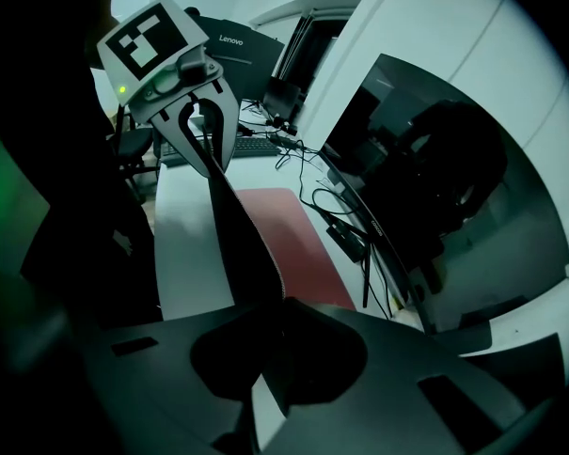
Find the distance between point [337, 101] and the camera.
511 millimeters

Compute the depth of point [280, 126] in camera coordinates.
678 millimeters

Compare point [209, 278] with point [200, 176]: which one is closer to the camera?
point [209, 278]

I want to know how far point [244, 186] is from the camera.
379 millimeters

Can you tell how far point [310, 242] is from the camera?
346 millimeters

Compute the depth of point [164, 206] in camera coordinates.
264 millimeters

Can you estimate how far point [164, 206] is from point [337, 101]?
796 millimeters

